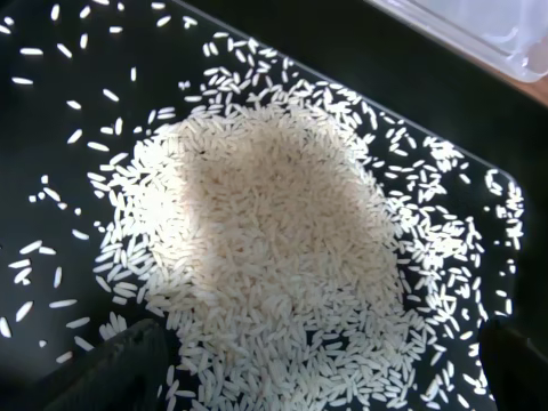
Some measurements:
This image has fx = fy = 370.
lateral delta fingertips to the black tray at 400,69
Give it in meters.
right 0.038m
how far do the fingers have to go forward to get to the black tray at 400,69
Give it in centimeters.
approx. 11.0cm
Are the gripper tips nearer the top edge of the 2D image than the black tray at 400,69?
no
